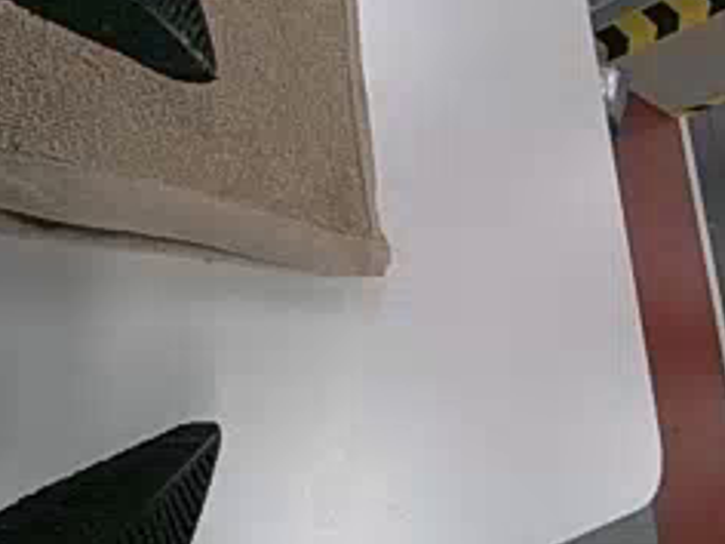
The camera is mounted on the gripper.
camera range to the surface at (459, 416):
31.4 centimeters
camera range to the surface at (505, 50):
40.6 centimeters
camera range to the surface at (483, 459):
31.9 centimeters
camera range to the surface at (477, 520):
30.8 centimeters
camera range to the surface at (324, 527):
25.8 centimeters
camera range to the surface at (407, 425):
29.3 centimeters
